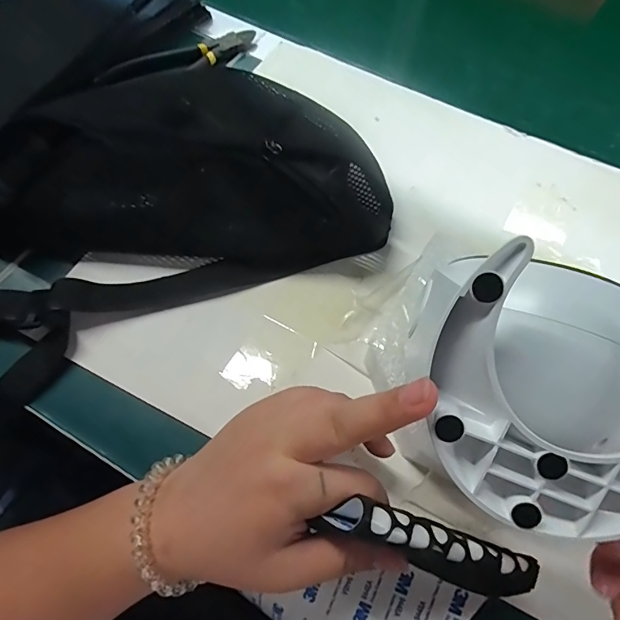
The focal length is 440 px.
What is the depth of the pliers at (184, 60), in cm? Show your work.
Edge pixels: (92, 84), (254, 39)
Actual size parallel to the image plane ≈ 15.1 cm
Apparent size = √((254 - 92)² + (84 - 39)²) = 168 px
Depth = focal length · actual size / apparent size = 440 · 15.1 / 168 = 39.5 cm
